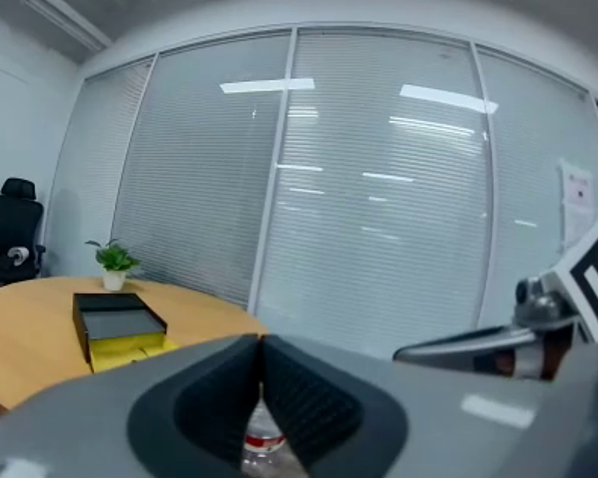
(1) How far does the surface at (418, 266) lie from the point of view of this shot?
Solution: About 40.7 in.
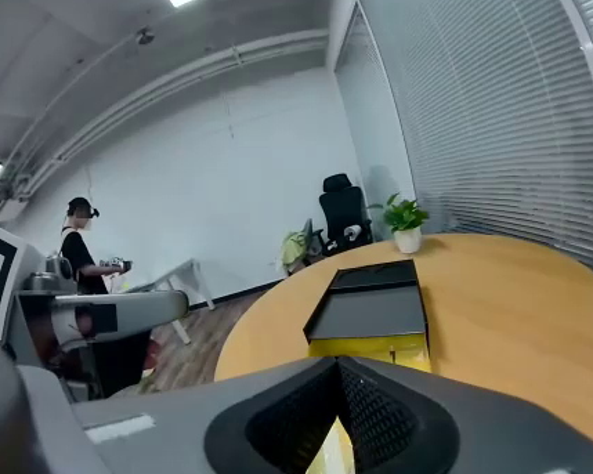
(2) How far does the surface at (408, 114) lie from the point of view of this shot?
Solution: About 39.6 in.
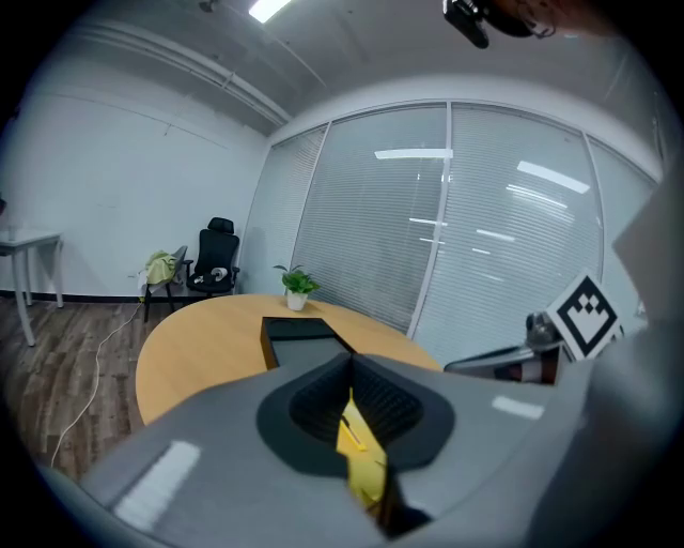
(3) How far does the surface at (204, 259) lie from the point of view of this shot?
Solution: About 62.5 in.
